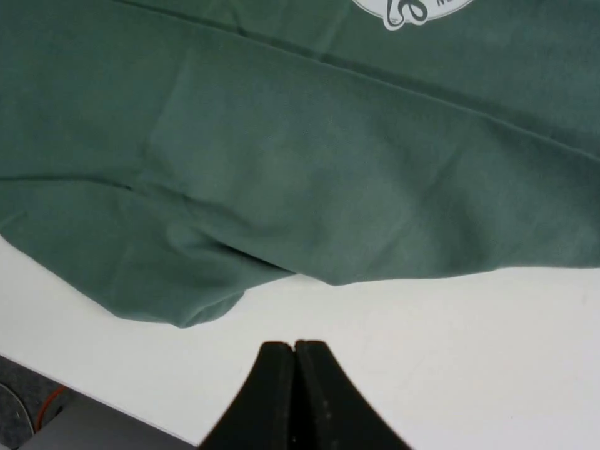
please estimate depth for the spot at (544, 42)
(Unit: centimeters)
25.8
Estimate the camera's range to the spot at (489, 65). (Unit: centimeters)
26.3
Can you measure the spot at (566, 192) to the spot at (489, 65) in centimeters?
6.6
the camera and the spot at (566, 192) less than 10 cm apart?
No.
